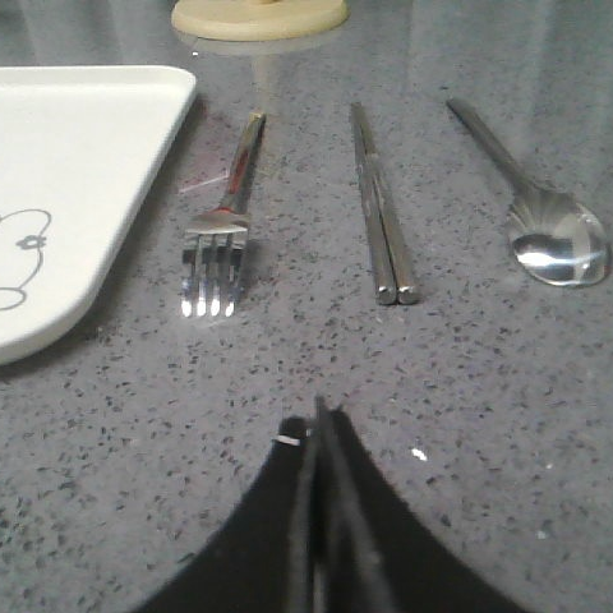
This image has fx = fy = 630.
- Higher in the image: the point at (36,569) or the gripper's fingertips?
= the gripper's fingertips
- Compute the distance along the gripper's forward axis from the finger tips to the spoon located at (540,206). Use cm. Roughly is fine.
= 15
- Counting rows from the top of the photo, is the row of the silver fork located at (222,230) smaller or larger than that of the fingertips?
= smaller
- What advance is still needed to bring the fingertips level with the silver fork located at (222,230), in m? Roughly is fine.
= 0.13
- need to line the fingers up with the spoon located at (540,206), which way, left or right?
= right
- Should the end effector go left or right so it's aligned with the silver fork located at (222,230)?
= left
